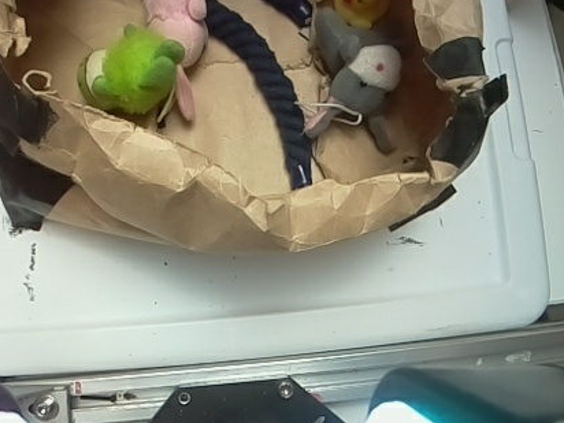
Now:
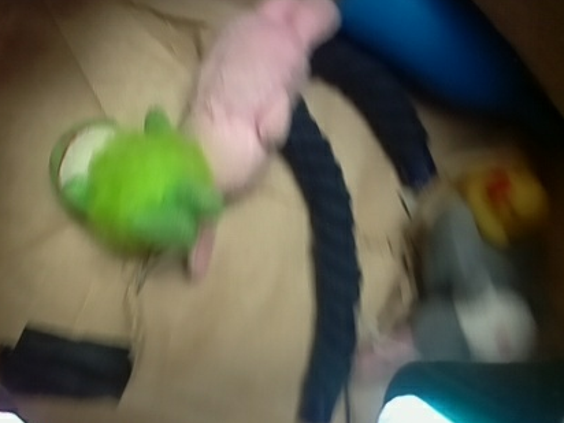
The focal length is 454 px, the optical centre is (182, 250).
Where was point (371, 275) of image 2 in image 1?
[299, 81]
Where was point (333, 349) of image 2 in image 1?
[293, 134]
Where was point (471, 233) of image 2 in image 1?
[340, 22]
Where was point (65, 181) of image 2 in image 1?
[91, 83]
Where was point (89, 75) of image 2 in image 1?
[80, 37]
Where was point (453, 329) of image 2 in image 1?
[351, 76]
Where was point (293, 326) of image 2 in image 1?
[264, 134]
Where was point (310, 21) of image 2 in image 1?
out of view
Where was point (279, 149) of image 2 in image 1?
[208, 27]
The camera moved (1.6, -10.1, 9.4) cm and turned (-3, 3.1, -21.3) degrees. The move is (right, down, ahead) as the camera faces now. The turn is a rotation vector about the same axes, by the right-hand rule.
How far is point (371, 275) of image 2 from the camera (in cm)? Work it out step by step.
Match in image 1: (299, 81)
Lens distortion: small
Without the rotation = (299, 81) rotated by (3, -3.1, 21.3) degrees = (333, 107)
Disparity in y = 107 - 275 = -168 px
Pixels from centre = 107 - 250 = -143 px
Depth = (focal length * move down - pixels from centre * move ahead) / disparity = (454 * (-10.1) - (-143) * 9.4) / (-168) = (-4585.4 - (-1344.2)) / (-168) = -3241.2 / (-168) = 19.3 cm
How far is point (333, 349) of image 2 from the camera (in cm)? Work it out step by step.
Match in image 1: (293, 134)
Lens distortion: small
Without the rotation = (293, 134) rotated by (3, -3.1, 21.3) degrees = (308, 155)
Disparity in y = 155 - 349 = -194 px
Pixels from centre = 155 - 250 = -95 px
Depth = (focal length * move down - pixels from centre * move ahead) / disparity = (454 * (-10.1) - (-95) * 9.4) / (-194) = (-4585.4 - (-893)) / (-194) = -3692.4 / (-194) = 19.0 cm
